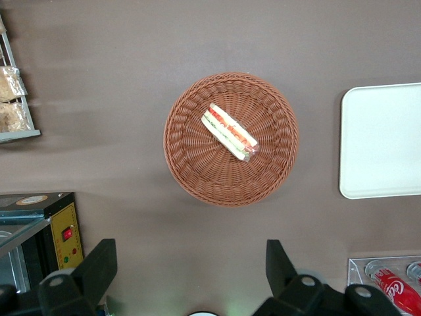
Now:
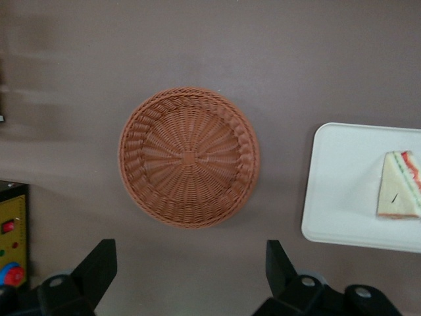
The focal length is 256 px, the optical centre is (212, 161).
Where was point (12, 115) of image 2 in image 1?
[48, 127]
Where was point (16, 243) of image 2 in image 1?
[74, 249]
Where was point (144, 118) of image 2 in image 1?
[183, 109]
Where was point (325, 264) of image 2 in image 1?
[364, 218]
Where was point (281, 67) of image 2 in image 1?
[303, 42]
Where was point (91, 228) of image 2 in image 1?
[142, 223]
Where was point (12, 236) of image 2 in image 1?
[71, 243]
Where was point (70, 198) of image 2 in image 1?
[117, 198]
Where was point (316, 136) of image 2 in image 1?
[343, 102]
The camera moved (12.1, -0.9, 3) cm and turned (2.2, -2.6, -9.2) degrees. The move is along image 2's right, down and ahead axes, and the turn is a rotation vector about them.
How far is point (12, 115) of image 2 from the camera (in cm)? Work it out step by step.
In image 1: (48, 127)
Lens distortion: small
Without the rotation = (48, 127) rotated by (-2.2, 2.6, 9.2) degrees = (71, 114)
Disparity in x = 71 - 12 = 59 px
Pixels from centre = 71 - 212 = -141 px
Depth = (focal length * move right - pixels from centre * move ahead) / disparity = (256 * 12.1 - (-141) * 3) / 59 = (3097.6 - (-423)) / 59 = 3520.6 / 59 = 59.7 cm
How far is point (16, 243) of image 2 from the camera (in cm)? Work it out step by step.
In image 1: (74, 249)
Lens distortion: small
Without the rotation = (74, 249) rotated by (-2.2, 2.6, 9.2) degrees = (74, 236)
Disparity in x = 74 - 16 = 58 px
Pixels from centre = 74 - 212 = -138 px
Depth = (focal length * move right - pixels from centre * move ahead) / disparity = (256 * 12.1 - (-138) * 3) / 58 = (3097.6 - (-414)) / 58 = 3511.6 / 58 = 60.5 cm
